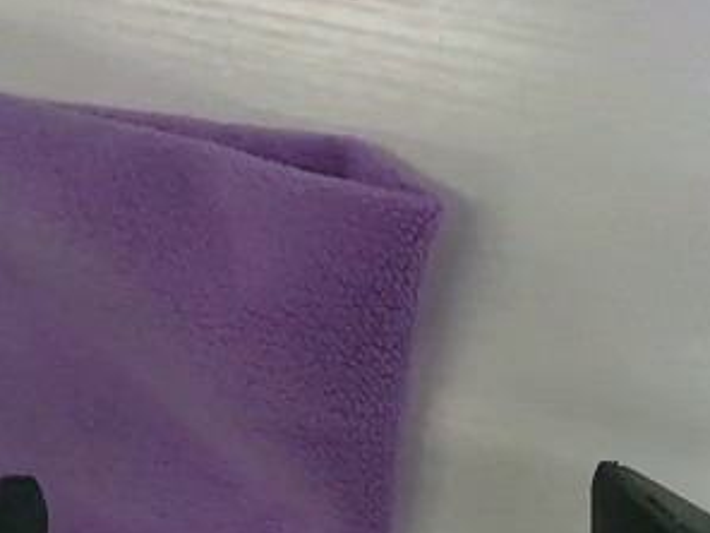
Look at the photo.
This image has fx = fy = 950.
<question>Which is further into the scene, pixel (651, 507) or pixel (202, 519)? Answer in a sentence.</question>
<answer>As for pixel (651, 507) and pixel (202, 519), the farther away is pixel (202, 519).</answer>
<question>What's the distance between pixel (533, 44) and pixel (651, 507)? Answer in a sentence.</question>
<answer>Measured point to point, pixel (533, 44) and pixel (651, 507) are 124 mm apart.</answer>
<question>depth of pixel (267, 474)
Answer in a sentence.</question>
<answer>Pixel (267, 474) has a depth from the camera of 234 mm.</answer>
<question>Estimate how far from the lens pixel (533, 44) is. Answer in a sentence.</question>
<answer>The photo places pixel (533, 44) at a depth of 216 mm.</answer>
